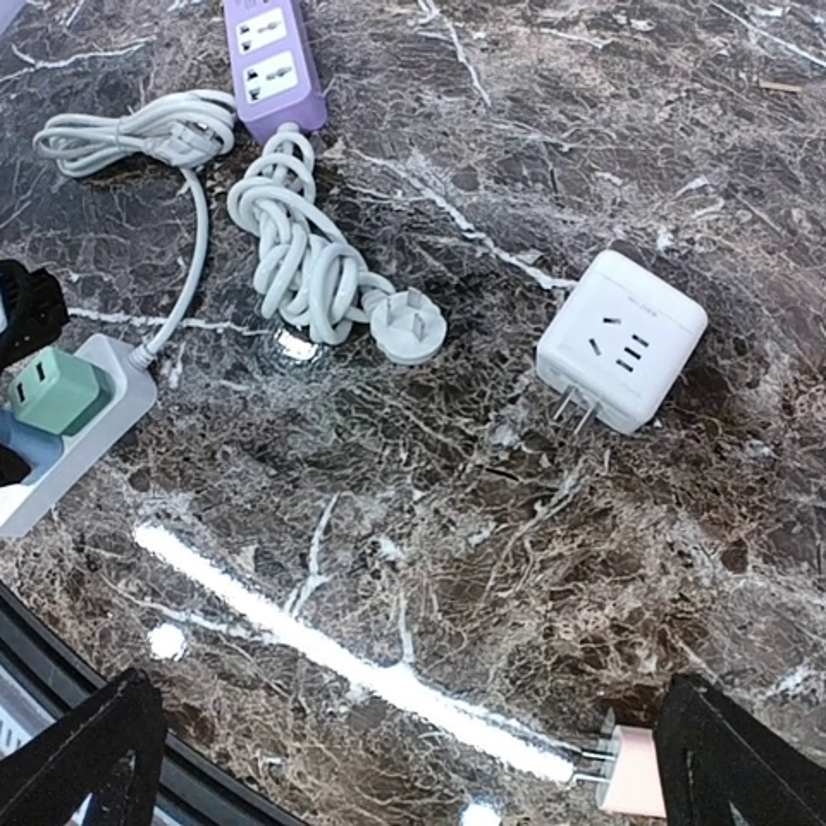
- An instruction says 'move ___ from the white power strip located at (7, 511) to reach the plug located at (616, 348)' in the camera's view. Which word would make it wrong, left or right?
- left
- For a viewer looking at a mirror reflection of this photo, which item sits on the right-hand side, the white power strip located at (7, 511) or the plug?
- the white power strip
